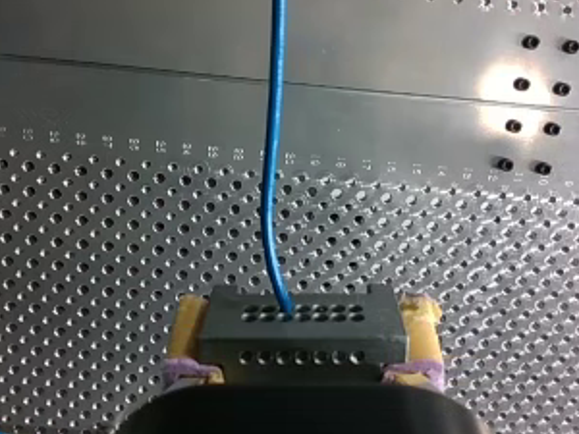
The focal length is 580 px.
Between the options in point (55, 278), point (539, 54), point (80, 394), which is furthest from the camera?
point (80, 394)

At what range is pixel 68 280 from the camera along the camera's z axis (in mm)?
480

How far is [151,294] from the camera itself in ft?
1.585

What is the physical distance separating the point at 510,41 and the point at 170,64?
24.8 centimetres

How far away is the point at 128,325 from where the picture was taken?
491 mm

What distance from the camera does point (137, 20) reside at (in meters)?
0.423

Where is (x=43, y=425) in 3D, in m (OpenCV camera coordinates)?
(-0.219, 0.186, 0.519)

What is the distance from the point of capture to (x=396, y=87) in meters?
0.435

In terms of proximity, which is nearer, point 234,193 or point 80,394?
point 234,193

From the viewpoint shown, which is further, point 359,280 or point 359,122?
point 359,280

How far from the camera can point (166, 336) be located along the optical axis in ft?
1.621

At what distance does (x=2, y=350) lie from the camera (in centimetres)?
49.7

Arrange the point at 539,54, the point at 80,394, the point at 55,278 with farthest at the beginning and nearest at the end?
the point at 80,394 → the point at 55,278 → the point at 539,54

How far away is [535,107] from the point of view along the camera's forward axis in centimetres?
43.9

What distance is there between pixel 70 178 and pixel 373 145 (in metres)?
0.236

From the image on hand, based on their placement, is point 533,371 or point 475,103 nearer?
point 475,103

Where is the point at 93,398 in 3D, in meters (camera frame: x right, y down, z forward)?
(-0.172, 0.159, 0.510)

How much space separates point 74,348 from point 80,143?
177 millimetres

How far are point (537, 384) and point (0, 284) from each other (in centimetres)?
46.5

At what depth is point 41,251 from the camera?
0.473m

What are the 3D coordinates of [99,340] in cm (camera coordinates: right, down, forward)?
(-16.1, 10.5, 49.5)

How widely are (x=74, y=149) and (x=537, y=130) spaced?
35.4cm

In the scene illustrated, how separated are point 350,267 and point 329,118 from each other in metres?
0.124
